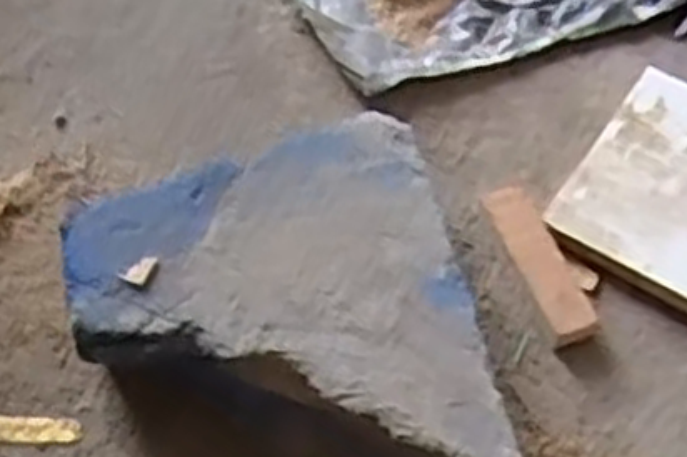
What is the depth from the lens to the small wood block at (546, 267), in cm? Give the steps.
Opposite edges: (503, 188), (581, 340)
True size across the line of sight ≈ 9.8 cm
Size in the image = √((581 - 503)² + (340 - 188)²) = 171 px
Focal length ≈ 1190 px
Depth = focal length · true size / size in the image = 1190 · 9.8 / 171 = 68.2 cm
